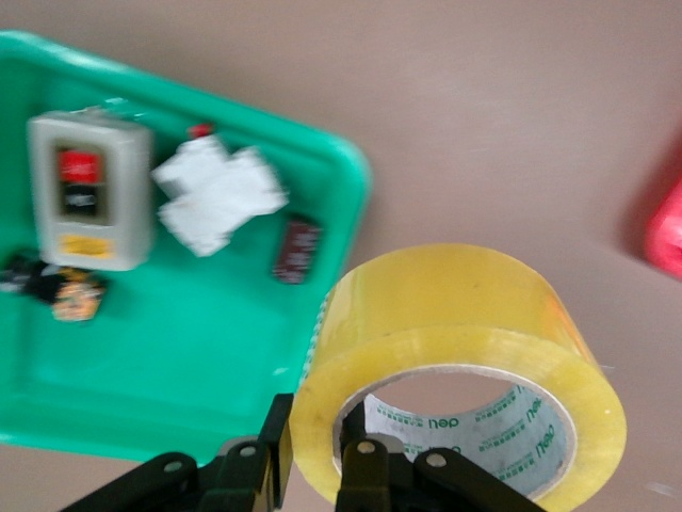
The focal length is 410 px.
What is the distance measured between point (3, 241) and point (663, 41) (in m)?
0.509

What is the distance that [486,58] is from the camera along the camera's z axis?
297mm

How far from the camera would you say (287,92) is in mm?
294

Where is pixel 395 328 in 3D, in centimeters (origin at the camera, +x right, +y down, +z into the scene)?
(1.4, 1.8, 11.4)

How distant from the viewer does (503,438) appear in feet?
0.553

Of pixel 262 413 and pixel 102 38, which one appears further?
pixel 262 413

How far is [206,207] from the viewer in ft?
0.942

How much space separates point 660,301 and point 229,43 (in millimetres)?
444

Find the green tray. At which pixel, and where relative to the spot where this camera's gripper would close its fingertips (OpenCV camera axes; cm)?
[192,352], offset (-12.7, 2.1, 20.7)

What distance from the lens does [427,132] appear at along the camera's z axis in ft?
1.030

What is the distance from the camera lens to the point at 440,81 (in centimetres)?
30.0

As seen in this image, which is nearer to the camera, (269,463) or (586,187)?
(269,463)

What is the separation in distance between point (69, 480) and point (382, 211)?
1.372 feet

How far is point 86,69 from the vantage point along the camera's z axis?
0.859 feet

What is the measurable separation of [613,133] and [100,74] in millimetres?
378

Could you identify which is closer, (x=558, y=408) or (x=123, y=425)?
(x=558, y=408)

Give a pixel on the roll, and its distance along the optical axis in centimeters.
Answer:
(458, 368), 11.5 centimeters

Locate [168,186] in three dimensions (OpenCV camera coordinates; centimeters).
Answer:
(-12.0, -5.1, 28.0)

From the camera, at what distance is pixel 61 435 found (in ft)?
1.200
